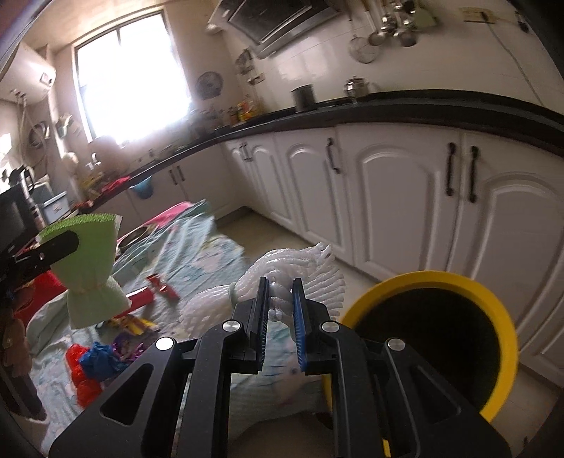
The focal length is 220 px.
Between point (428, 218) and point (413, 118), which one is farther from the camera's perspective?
point (428, 218)

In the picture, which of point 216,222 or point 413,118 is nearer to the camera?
point 413,118

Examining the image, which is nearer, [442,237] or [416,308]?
[416,308]

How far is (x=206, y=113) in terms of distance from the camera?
6.022ft

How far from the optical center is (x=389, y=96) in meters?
0.823

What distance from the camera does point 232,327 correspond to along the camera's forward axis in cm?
7.6

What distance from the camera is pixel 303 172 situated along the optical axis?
35.03 inches

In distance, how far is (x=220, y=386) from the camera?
4.9cm

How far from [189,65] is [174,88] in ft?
0.997

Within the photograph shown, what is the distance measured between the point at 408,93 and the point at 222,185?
1468mm

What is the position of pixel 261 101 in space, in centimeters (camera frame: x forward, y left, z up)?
(178.4, 18.3, 123.1)

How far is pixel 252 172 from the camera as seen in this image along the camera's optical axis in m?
1.353

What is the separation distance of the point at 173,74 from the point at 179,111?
1.484ft

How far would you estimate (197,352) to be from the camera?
0.205 ft

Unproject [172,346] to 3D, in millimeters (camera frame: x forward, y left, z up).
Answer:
(62, 38, -41)

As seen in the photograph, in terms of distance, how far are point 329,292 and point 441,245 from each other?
20.77 inches

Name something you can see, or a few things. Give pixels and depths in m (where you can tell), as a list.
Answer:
- cloth-covered table [197, 253]: 0.414 m
- bin [431, 341]
- cabinets [387, 197]: 0.574 m

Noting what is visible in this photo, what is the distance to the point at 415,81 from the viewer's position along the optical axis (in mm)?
670
